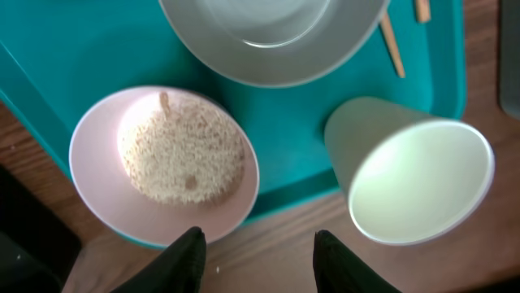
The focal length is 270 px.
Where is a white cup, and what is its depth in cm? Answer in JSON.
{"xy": [412, 158], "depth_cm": 15.6}
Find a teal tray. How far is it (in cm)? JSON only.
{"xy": [89, 48], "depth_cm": 17.8}
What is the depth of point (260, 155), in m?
0.218
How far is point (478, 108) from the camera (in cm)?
21.2
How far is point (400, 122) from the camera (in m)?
0.132
